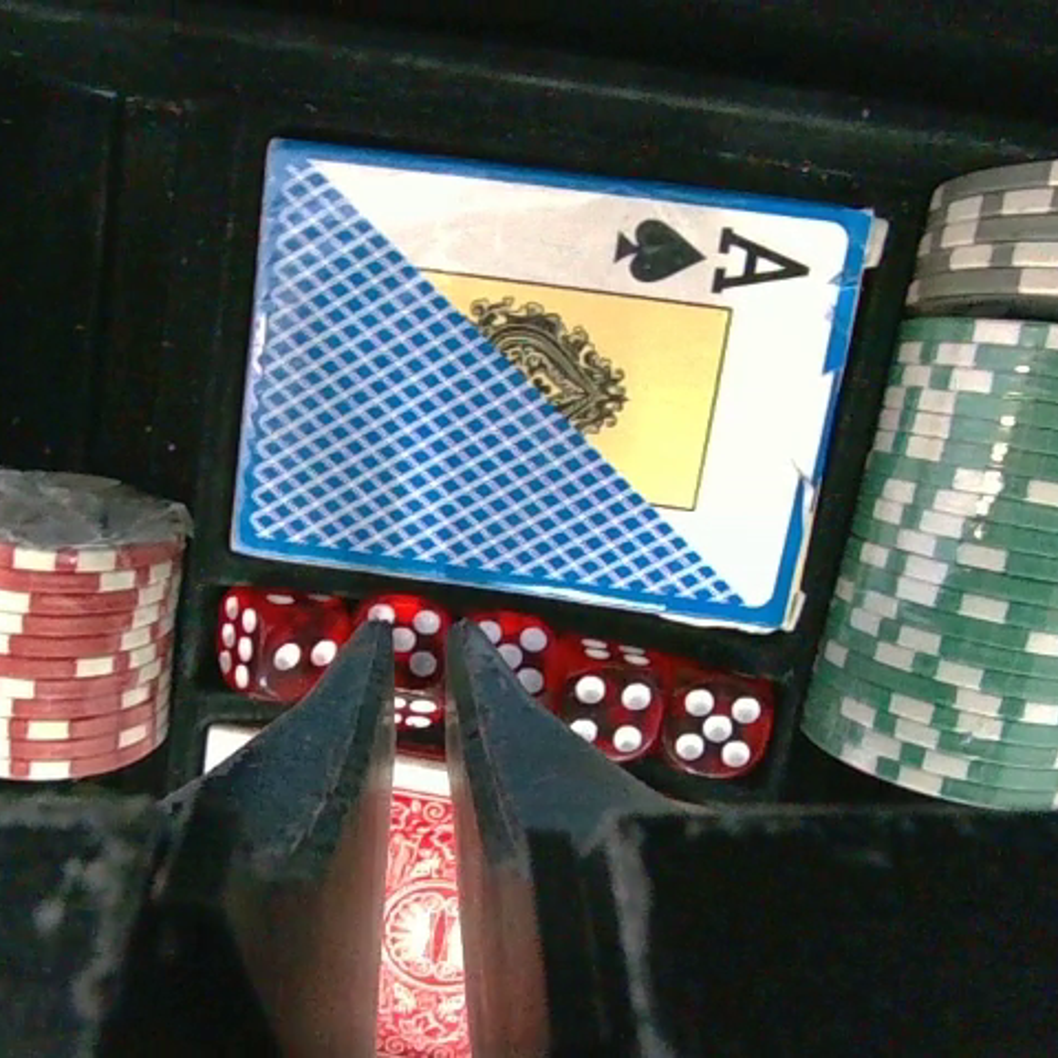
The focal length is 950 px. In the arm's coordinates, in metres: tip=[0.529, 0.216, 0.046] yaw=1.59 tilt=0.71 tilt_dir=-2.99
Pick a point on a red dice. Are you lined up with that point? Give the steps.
Red dice: at (719, 710)
Where the gripper would land if lowered vertically: (421, 628)
Gap right in the image ≈ 0.049 m
Gap up in the image ≈ -0.013 m
Image right, in the arm's axes = (cos(yaw), sin(yaw)) = (cos(1.59), sin(1.59)) = (-0.019, 1.000)
Image up, in the arm's axes = (-sin(yaw), cos(yaw)) = (-1.000, -0.019)
Move = gap right × image right + gap up × image up = 0.049 × (-0.019, 1.000) + (-0.013) × (-1.000, -0.019) = (0.012, 0.049) m
Target = tip + move = (0.529, 0.216) + (0.012, 0.049) = (0.541, 0.265) m
Distance to move = √(0.012² + 0.049²) = 0.050 m
Lined up (within 0.02 m)? 0.050 ≥ 0.02, so no
